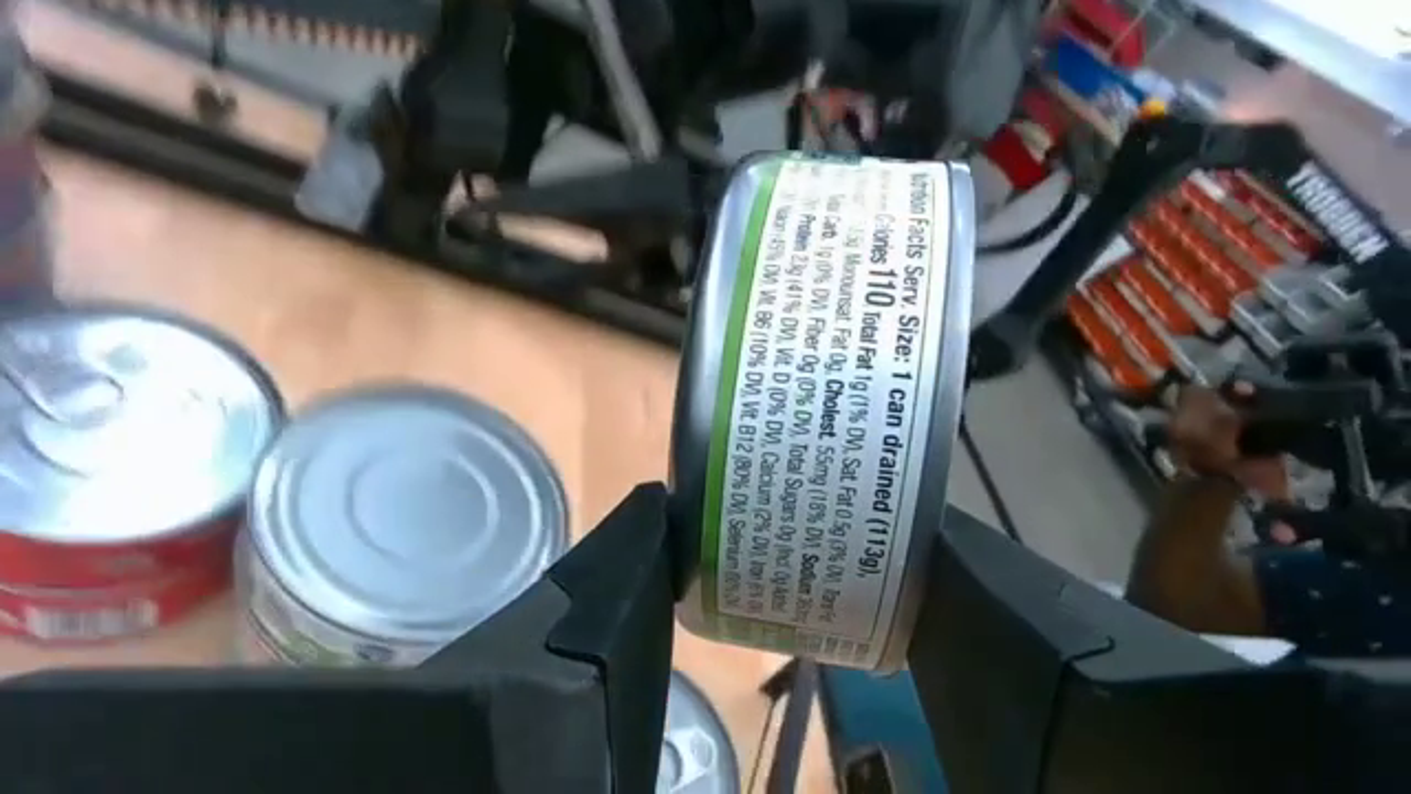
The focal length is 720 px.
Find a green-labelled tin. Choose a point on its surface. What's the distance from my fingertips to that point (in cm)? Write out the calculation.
Where the fingertips would meet: pixel (778, 529), depth ≈ 11.0 cm
Green-labelled tin: pixel (816, 378), depth ≈ 8.8 cm
Forward = object depth - fingertip depth = 8.8 - 11.0 = -2.2 cm
Right of the fingertips ≈ 0.3 cm
Down from the fingertips ≈ -2.2 cm
Straight-line distance = √(forward² + right² + down²) = √((-2.2)² + 0.3² + (-2.2)²) = 3.1 cm
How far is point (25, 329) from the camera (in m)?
0.208
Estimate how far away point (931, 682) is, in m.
0.086
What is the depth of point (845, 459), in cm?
8.8
